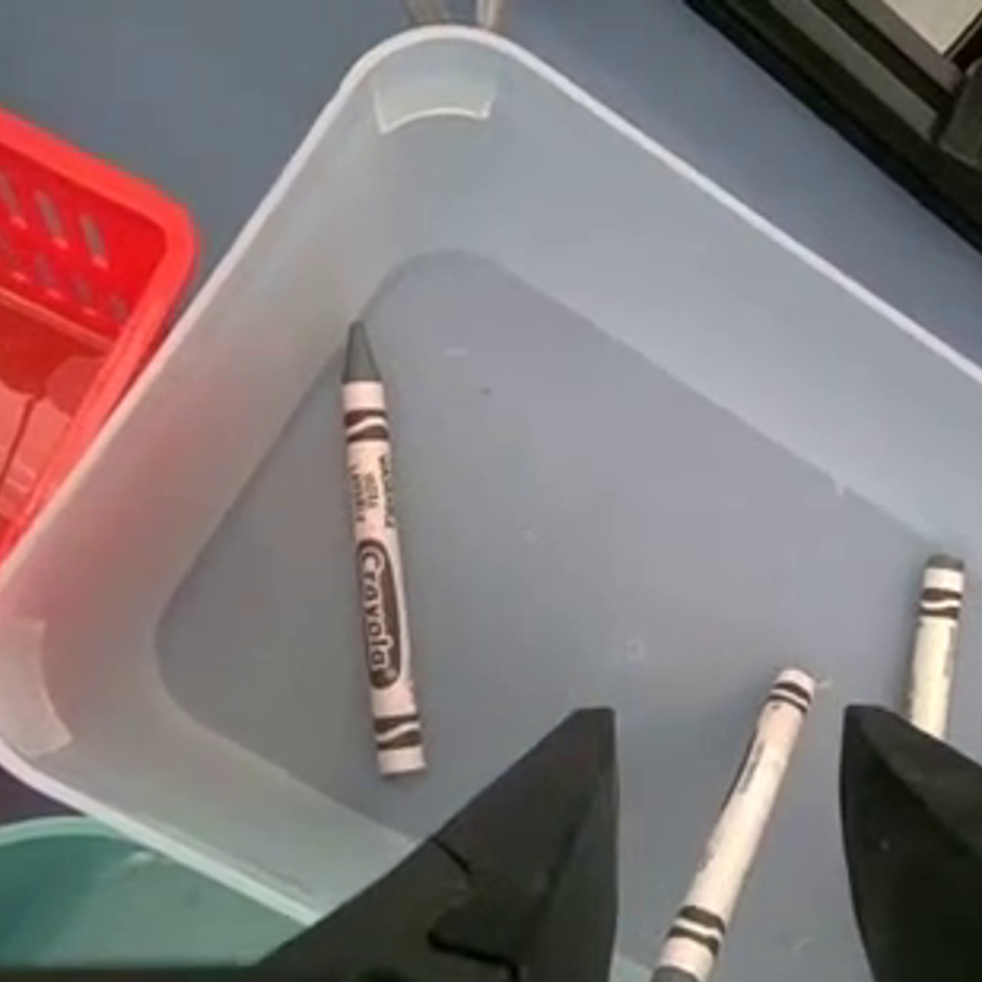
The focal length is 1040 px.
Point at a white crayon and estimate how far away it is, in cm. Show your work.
Pixel: (367, 417)
Opposite edges: (355, 325), (401, 774)
Size in the image = √((401 − 355)² + (774 − 325)²) = 451 px
Actual size ≈ 8.8 cm
Depth = focal length × actual size / size in the image = 1040 × 8.8 / 451 = 20.3 cm
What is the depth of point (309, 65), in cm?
21.1
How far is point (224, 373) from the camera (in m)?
0.163
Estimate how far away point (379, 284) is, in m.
0.208
